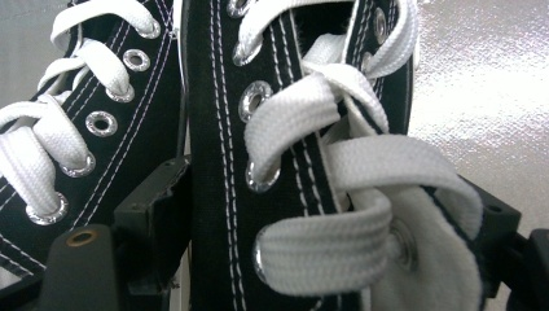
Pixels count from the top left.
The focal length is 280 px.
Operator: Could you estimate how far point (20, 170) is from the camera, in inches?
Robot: approx. 2.9 inches
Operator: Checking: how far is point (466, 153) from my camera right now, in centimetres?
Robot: approx. 27.5 centimetres
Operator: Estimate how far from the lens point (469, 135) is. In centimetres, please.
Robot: approx. 27.5 centimetres
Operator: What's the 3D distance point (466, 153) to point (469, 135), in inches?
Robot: approx. 0.7 inches
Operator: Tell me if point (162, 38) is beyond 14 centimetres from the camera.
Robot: nope
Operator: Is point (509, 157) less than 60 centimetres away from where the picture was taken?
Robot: yep
